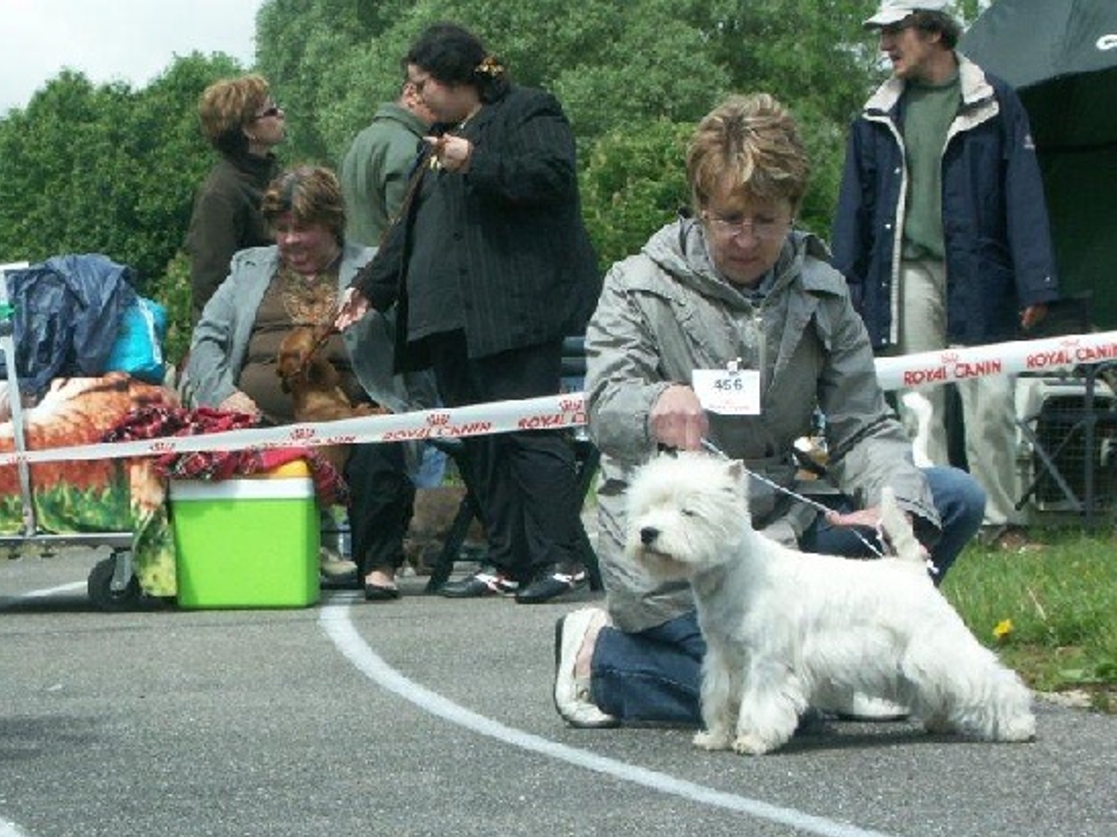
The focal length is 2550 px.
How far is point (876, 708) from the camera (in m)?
7.53
